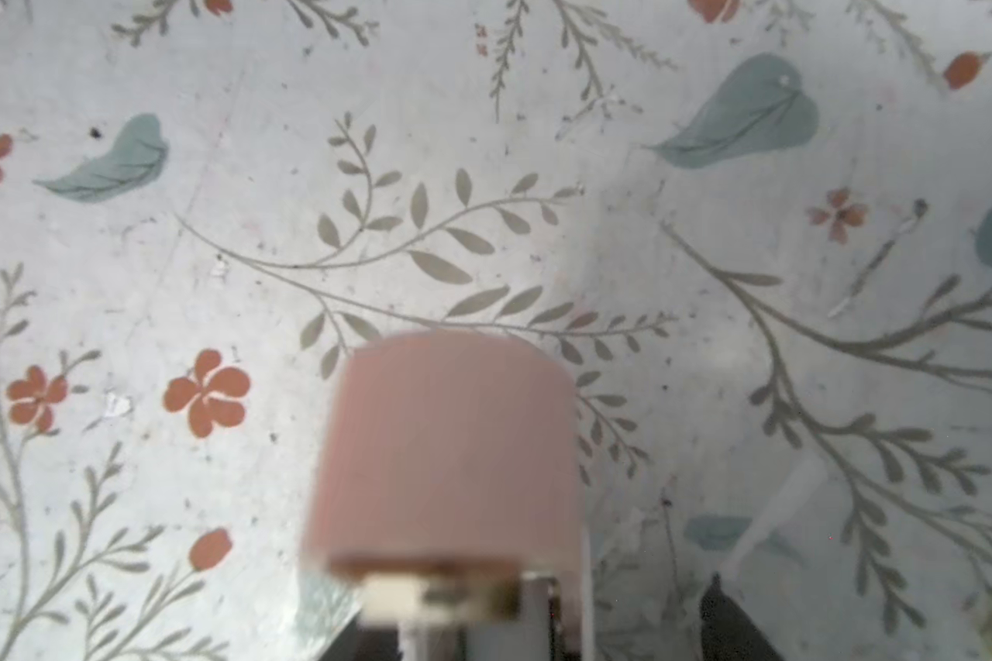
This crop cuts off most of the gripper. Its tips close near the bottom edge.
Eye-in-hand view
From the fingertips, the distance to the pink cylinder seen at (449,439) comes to 7.3 centimetres.
